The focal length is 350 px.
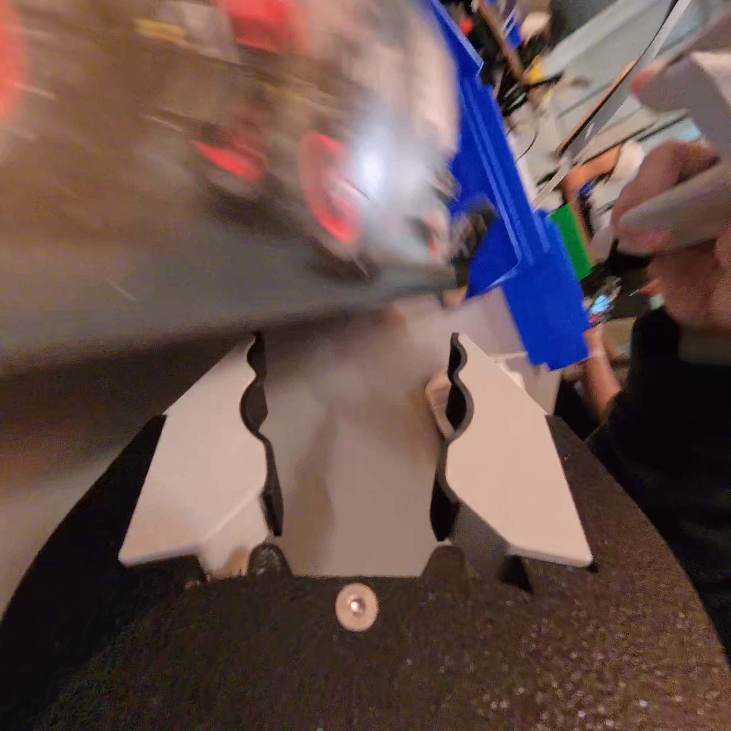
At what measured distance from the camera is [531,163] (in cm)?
477.4

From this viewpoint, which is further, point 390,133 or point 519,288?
point 519,288

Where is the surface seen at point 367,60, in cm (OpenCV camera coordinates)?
(0.0, -9.8, 11.2)

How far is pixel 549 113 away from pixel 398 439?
643.7 centimetres

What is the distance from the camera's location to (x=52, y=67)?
0.063 m

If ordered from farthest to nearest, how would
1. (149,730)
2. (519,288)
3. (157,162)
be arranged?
(519,288)
(157,162)
(149,730)

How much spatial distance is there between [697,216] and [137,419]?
21.8 cm

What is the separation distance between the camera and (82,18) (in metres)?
0.066

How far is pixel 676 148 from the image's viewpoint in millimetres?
152

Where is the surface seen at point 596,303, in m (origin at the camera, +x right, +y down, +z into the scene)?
(0.795, -0.214, 1.211)

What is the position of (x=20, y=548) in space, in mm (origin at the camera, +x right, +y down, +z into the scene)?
(-116, 61, 113)

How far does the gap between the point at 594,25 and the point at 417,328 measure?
7511mm

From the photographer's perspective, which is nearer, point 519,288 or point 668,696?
point 668,696

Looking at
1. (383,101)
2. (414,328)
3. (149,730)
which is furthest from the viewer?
(414,328)

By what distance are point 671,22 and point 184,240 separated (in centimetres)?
121.6

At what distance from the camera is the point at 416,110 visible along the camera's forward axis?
0.439ft

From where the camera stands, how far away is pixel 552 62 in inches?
196.67

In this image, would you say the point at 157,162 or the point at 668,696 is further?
the point at 157,162

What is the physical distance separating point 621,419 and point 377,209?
0.264 metres

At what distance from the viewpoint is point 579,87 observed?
4.978m

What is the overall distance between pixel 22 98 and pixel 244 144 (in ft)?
0.132

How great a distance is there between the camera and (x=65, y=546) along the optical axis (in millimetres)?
60

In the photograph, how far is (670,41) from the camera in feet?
15.707
